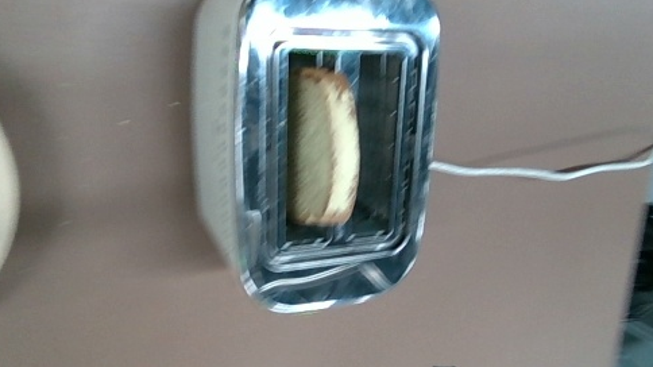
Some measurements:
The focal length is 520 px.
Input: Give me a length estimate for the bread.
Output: It measures roughly 10.4 cm.
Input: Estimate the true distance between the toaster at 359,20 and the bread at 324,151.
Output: 9.1 cm or so.
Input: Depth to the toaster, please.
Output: Roughly 34.6 cm from the viewpoint.
